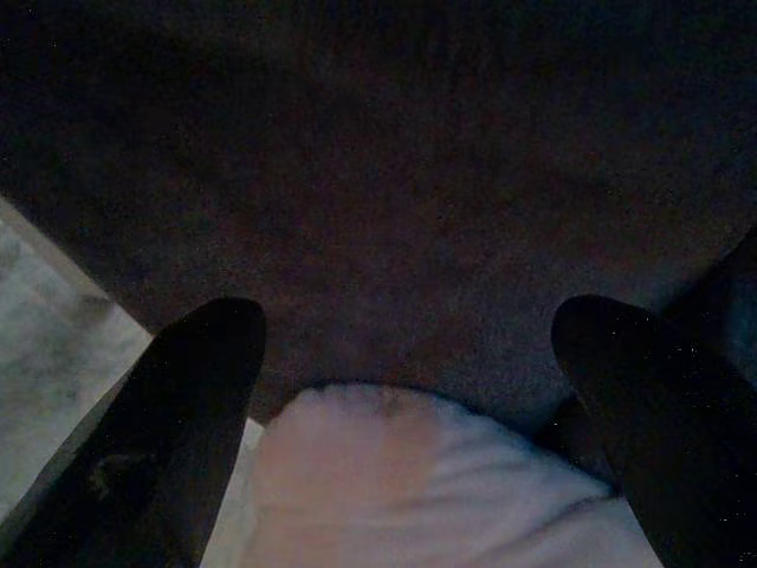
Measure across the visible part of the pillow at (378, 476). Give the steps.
Real span ≈ 14.9 cm
Edge pixels: (253, 476), (588, 476)
Apparent span = 588 - 253 = 335 px
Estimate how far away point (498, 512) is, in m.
0.20
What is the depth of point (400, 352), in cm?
19.0
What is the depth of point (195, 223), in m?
0.15
